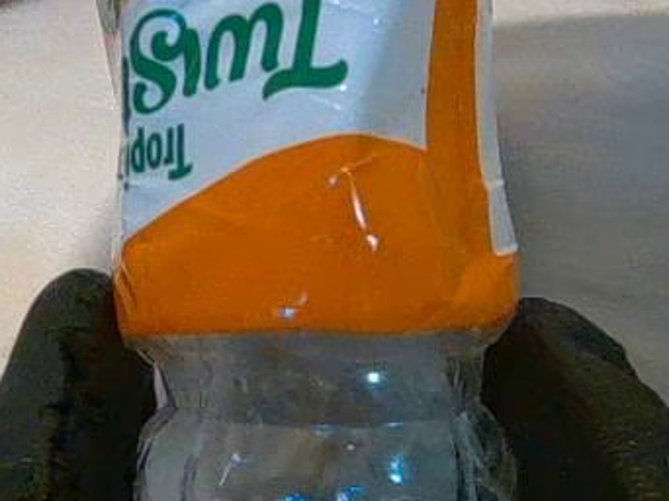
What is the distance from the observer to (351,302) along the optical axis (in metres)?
0.07

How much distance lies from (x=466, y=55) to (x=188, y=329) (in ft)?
0.12

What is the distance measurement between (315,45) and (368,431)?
1.35 inches

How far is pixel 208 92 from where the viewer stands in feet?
0.24

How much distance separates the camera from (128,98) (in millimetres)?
78

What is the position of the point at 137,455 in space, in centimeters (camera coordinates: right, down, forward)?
(-1.9, 2.0, 7.7)

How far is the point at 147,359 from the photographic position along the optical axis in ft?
0.27

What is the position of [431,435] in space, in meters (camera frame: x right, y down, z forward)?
(0.008, 0.016, 0.072)

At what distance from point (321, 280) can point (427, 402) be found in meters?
0.01

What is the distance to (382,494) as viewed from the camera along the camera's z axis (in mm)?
71

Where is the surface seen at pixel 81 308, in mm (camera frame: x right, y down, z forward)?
(-26, 6, 79)

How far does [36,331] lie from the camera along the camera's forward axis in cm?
7.6

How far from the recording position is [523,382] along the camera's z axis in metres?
0.08

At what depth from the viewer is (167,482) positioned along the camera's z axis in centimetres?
7.4

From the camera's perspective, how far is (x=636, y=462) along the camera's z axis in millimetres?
68

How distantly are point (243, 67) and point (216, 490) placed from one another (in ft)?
0.13

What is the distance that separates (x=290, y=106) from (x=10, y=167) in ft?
1.38
